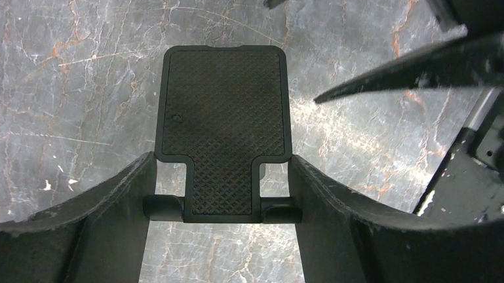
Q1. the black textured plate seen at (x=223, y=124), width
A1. About 6.7 cm.

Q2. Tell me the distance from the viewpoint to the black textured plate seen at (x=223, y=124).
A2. About 14.4 cm.

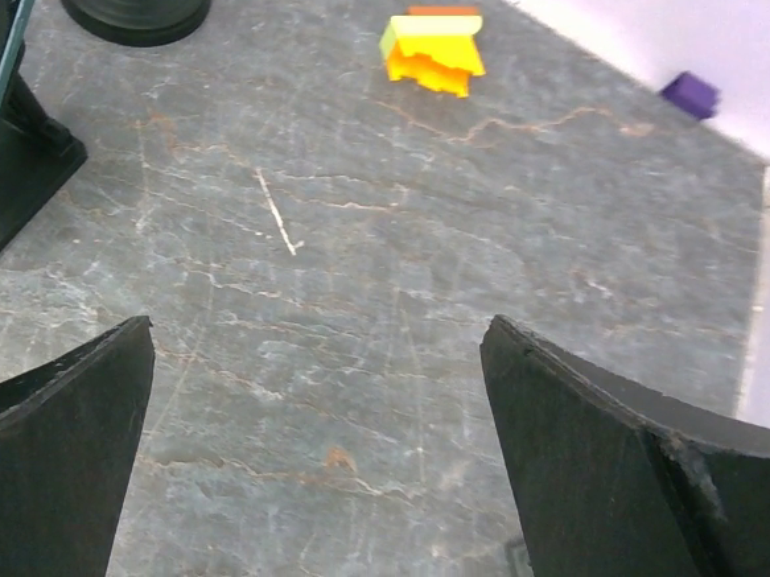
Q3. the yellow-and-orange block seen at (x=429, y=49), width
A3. About 7.5 cm.

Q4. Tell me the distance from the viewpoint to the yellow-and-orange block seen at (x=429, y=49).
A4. About 44.2 cm.

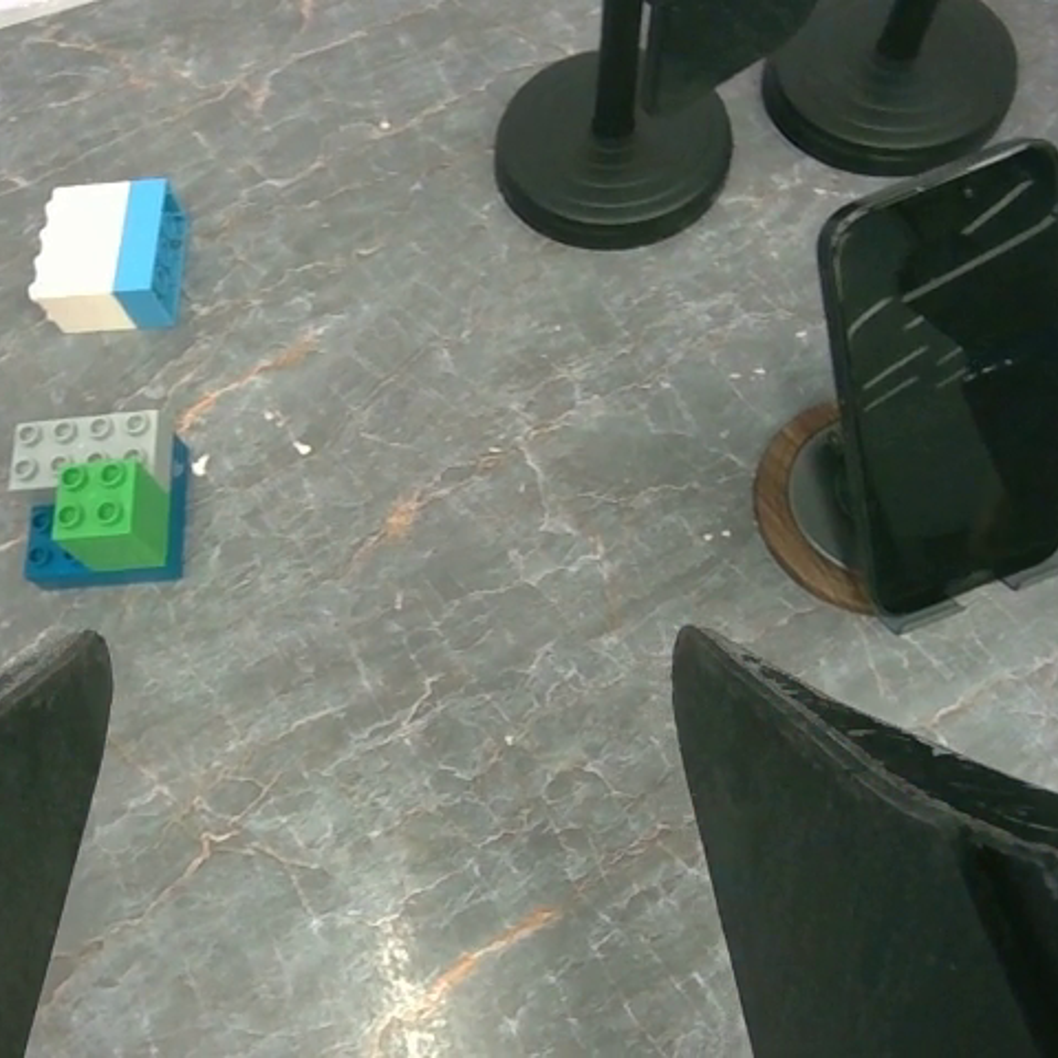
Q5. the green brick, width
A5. About 4.4 cm.

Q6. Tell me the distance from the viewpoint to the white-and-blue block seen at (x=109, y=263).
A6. About 44.2 cm.

